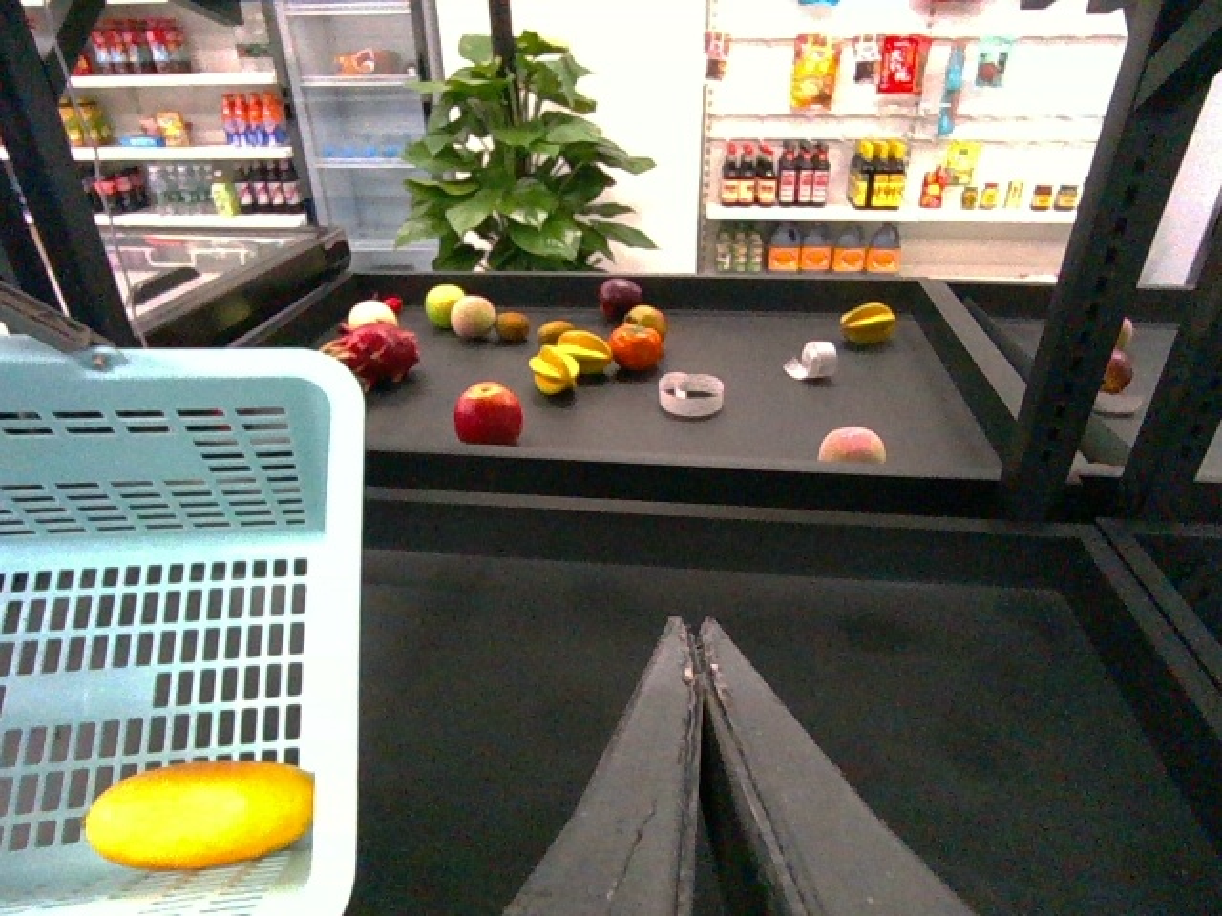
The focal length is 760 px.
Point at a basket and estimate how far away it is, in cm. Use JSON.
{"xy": [174, 575], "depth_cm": 52.6}
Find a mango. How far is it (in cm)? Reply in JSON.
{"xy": [201, 815], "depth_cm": 40.1}
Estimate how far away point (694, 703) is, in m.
0.08
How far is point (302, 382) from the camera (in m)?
0.41
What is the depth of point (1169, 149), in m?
0.58
